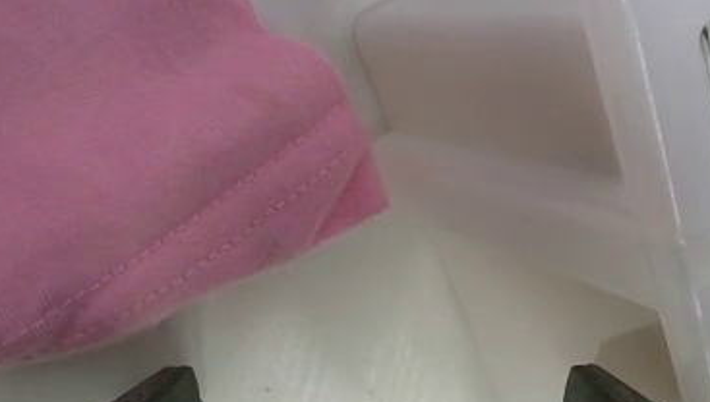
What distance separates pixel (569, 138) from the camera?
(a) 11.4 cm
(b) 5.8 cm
a

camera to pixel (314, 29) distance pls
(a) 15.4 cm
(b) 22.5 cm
a

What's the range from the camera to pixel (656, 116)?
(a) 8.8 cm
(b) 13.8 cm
a

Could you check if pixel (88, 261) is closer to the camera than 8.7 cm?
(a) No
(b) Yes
a

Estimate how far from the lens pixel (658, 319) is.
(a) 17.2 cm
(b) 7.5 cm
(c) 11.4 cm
c

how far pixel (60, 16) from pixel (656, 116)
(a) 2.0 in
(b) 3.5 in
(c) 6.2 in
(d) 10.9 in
b

